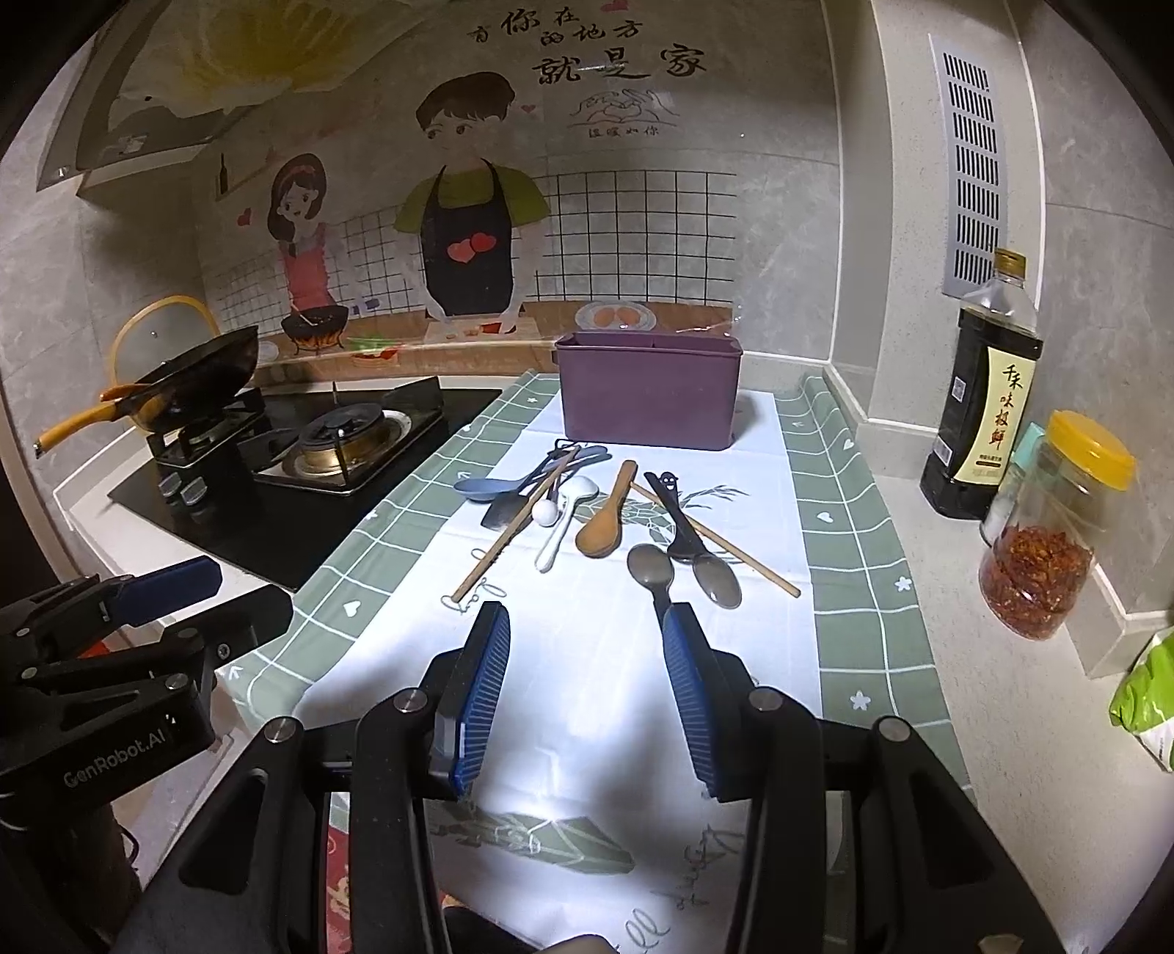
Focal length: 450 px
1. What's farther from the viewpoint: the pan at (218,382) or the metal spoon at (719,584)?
the pan
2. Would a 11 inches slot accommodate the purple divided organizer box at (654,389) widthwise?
yes
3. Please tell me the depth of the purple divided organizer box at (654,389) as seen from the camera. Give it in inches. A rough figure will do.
around 17 inches
